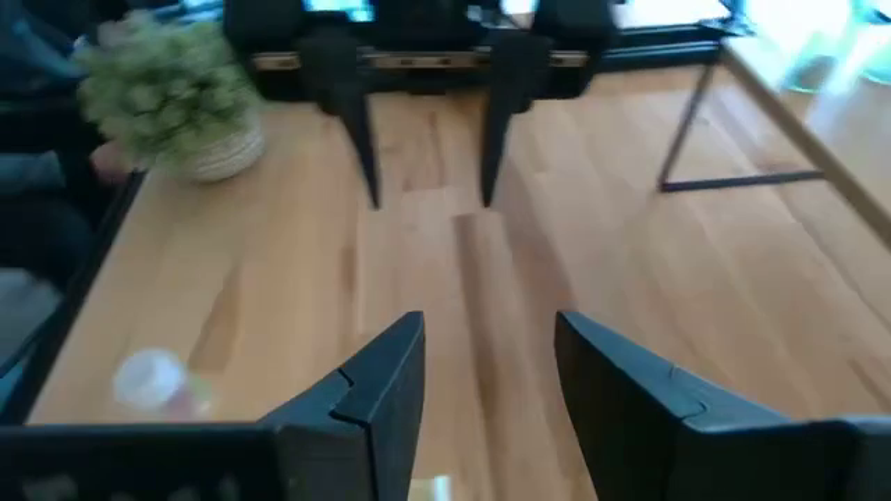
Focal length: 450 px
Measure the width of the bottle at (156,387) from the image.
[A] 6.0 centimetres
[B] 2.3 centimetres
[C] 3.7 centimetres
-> [C] 3.7 centimetres
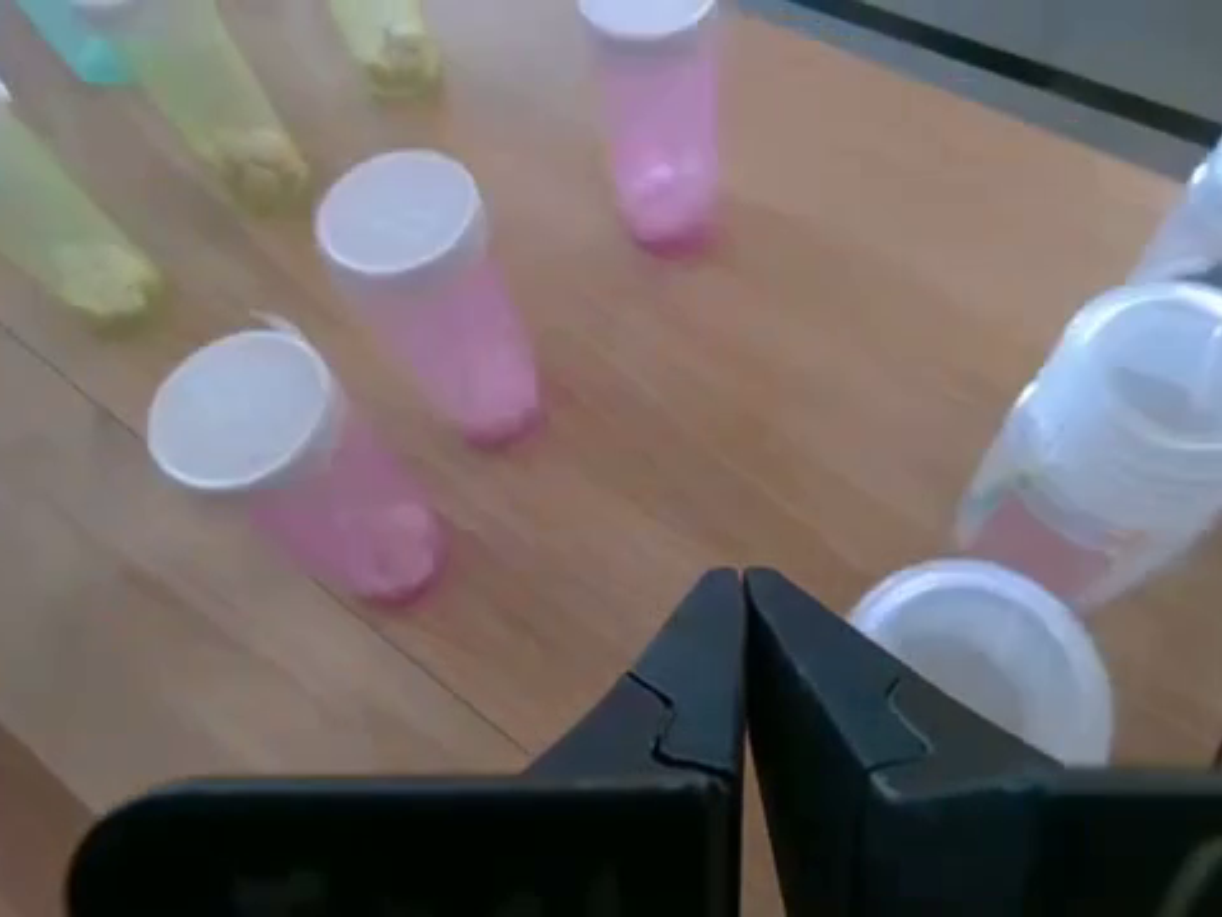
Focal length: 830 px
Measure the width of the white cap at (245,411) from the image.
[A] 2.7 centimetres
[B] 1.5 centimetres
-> [A] 2.7 centimetres
